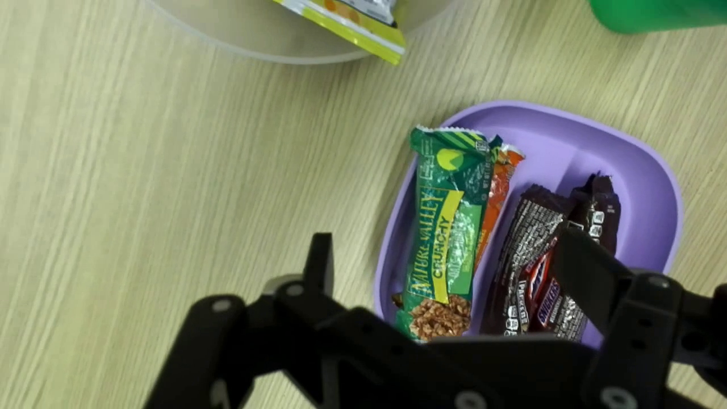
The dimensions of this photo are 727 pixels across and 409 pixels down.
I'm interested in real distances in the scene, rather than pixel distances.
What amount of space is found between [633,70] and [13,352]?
470mm

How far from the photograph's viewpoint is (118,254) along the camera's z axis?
0.284 metres

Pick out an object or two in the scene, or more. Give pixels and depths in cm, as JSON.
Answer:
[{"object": "orange-wrapped bar", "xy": [499, 184], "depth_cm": 25.6}, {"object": "purple plate", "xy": [644, 228], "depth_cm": 28.5}]

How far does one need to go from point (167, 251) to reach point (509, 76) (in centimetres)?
25.8

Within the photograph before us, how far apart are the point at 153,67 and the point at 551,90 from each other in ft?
0.841

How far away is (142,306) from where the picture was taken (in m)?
0.292

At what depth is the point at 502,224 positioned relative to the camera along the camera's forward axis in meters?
0.290

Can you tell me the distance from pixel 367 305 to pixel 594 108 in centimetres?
20.7

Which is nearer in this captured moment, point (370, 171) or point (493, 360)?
point (493, 360)

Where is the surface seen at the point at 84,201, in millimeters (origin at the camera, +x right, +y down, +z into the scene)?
(-188, 1, 275)

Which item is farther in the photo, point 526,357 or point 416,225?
point 416,225

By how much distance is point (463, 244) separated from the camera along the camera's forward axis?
0.826 ft

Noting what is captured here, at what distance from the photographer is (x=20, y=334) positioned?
11.52 inches

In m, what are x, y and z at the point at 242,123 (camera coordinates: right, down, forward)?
(-0.081, -0.050, 0.270)

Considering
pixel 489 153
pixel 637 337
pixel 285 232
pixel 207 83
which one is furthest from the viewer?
pixel 285 232

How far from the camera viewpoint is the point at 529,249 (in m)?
0.267

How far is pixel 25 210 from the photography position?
10.82 inches

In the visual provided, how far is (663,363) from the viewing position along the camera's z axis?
7.7 cm
